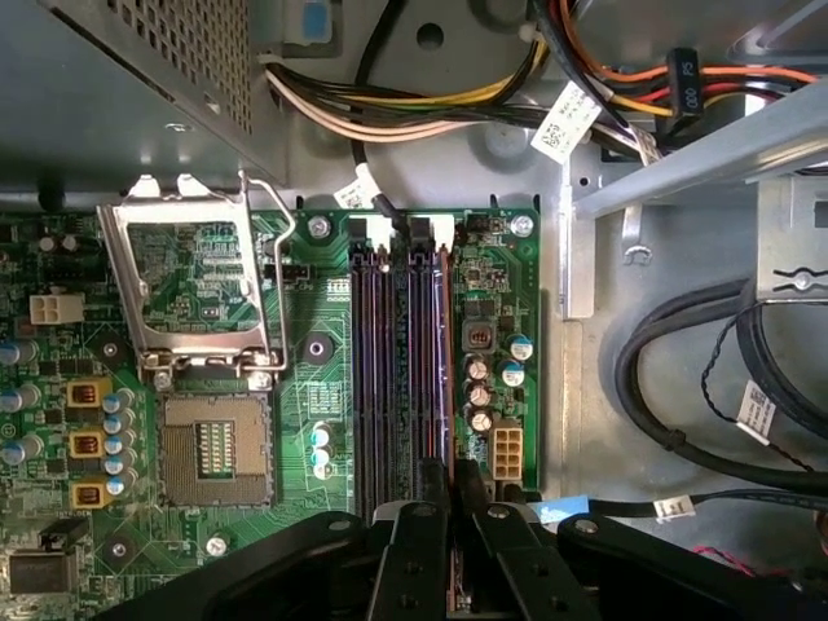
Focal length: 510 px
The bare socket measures 40 mm across.
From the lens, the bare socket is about 185 mm away.
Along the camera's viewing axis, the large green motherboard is 185 mm out.
